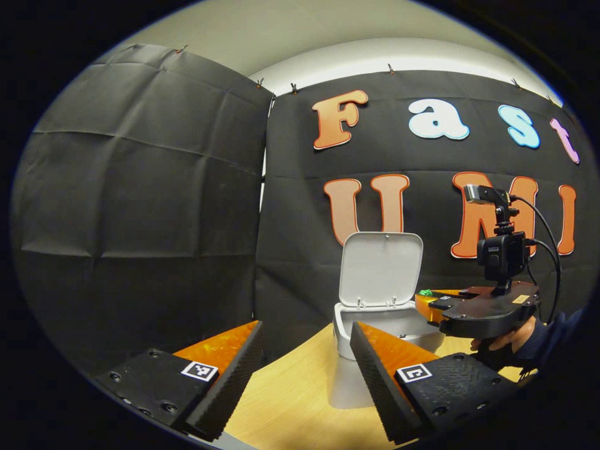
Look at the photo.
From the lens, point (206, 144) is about 64.9 centimetres away.
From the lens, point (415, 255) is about 43.6 centimetres away.
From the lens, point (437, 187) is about 56.1 centimetres away.
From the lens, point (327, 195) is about 81.4 centimetres away.
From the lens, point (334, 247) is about 80.7 centimetres away.
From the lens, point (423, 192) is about 59.2 centimetres away.
